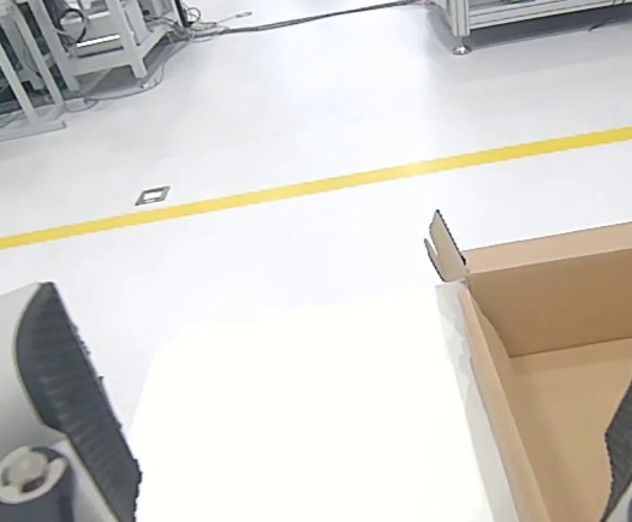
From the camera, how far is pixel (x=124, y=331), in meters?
I'd estimate 1.691 m.

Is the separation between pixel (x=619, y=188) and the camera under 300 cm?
yes

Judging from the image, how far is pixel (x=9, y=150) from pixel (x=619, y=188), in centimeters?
Around 292.3 cm, point to point.

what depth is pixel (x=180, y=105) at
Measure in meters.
Close to 3.143 m.

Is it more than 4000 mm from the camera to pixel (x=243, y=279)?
no

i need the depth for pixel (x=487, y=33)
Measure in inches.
Approximately 120.0 in.

